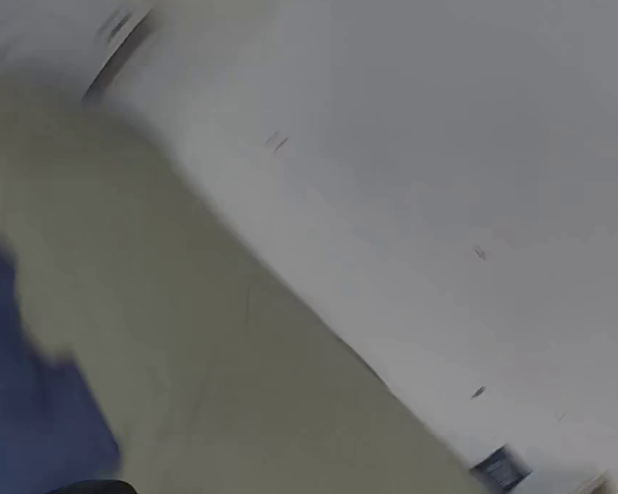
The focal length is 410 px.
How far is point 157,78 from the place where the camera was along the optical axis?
1.232m

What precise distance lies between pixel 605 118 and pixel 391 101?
0.652 m

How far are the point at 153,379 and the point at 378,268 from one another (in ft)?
2.617

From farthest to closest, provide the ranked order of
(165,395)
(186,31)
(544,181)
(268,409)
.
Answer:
(186,31), (544,181), (268,409), (165,395)

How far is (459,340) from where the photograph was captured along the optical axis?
3.644 feet

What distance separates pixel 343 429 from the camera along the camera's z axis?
761mm

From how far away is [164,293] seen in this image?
58.5 cm

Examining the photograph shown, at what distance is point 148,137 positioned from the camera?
3.066ft

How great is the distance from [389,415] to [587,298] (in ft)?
2.285

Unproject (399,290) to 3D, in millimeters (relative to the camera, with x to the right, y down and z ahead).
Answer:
(254, 122, 1132)

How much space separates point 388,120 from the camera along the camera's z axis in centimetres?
110.9

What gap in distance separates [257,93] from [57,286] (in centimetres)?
91.8

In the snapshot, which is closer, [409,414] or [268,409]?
[268,409]

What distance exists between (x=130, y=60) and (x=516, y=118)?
124.0cm

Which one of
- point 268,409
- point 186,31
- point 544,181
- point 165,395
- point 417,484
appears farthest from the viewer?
point 186,31

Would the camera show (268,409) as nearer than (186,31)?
Yes

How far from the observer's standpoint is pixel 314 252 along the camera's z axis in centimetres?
116.7

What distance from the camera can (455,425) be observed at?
3.713 ft

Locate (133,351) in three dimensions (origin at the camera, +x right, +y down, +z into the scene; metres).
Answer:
(-0.211, 0.116, 0.448)

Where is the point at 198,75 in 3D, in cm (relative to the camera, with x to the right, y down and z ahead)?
(-35.7, -53.8, 120.7)

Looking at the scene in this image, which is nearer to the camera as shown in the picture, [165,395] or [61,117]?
[165,395]

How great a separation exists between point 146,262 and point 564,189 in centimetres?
108.1

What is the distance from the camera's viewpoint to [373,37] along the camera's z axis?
1100 mm
